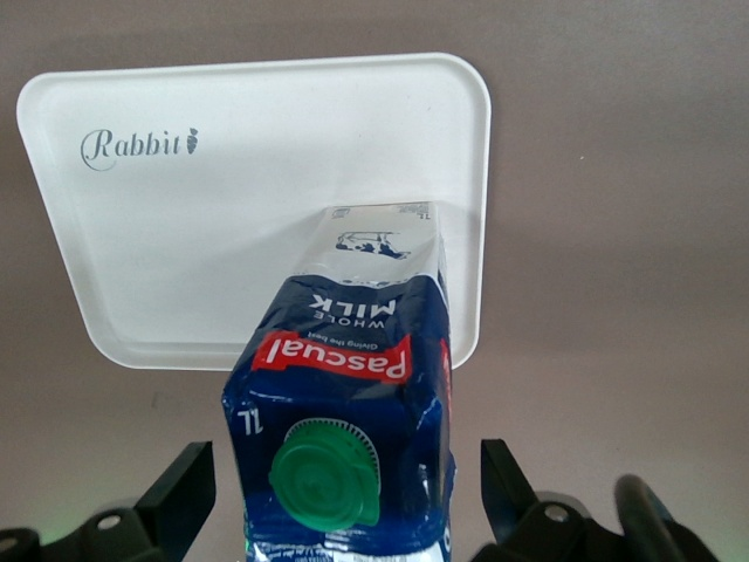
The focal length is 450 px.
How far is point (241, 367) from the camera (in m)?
0.152
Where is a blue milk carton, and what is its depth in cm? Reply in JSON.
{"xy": [336, 392], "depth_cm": 14.0}
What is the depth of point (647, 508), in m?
0.102
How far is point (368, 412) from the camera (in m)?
0.134
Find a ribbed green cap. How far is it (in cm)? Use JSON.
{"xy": [323, 471], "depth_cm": 12.8}
